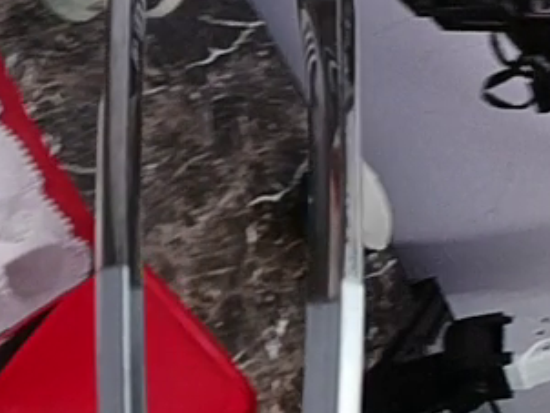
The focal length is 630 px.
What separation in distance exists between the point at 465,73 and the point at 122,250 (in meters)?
0.730

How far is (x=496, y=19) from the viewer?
316 millimetres

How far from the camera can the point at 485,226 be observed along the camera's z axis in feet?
2.602

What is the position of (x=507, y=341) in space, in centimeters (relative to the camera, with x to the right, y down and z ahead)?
(22.7, 13.0, 57.3)

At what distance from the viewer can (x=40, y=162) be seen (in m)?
0.391

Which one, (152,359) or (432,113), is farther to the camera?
(432,113)

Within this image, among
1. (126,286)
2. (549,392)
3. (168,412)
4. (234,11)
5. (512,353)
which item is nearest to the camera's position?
(126,286)

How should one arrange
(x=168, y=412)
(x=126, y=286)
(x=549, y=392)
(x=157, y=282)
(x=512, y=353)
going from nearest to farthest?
(x=126, y=286) → (x=168, y=412) → (x=157, y=282) → (x=512, y=353) → (x=549, y=392)

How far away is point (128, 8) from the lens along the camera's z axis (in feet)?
0.252

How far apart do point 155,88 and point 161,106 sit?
2.0 cm

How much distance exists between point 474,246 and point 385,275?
0.146 meters

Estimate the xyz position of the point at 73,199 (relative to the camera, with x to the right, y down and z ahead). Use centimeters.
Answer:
(-13.1, -0.5, 39.3)

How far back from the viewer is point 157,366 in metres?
0.456

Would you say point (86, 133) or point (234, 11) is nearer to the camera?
point (86, 133)

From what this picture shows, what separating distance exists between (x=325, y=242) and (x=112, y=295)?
25mm

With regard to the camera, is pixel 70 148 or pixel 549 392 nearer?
pixel 70 148

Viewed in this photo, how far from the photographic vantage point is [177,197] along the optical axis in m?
0.540

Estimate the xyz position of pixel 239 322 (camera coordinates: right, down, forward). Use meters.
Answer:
(-0.030, 0.102, 0.542)

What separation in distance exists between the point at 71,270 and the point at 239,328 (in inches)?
7.42

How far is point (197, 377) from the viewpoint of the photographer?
481 mm

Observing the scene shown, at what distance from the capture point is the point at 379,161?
2.722 ft

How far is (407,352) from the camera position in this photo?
716 millimetres

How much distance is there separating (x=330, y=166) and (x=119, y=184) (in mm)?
25
